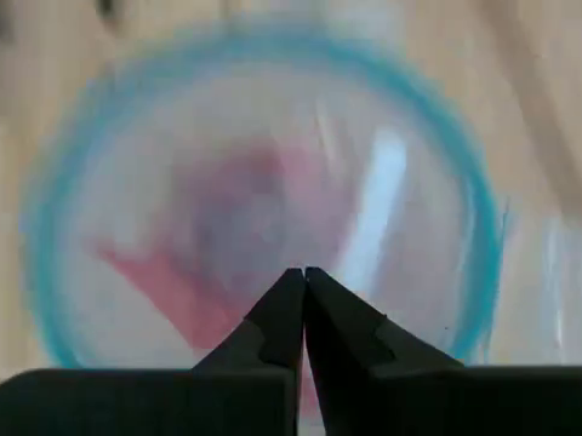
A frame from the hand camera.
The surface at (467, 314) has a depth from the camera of 202 mm.
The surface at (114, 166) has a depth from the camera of 226 mm.
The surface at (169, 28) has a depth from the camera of 259 mm.
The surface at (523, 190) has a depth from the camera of 226 mm.
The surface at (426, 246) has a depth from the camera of 214 mm.
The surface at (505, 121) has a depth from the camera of 240 mm.
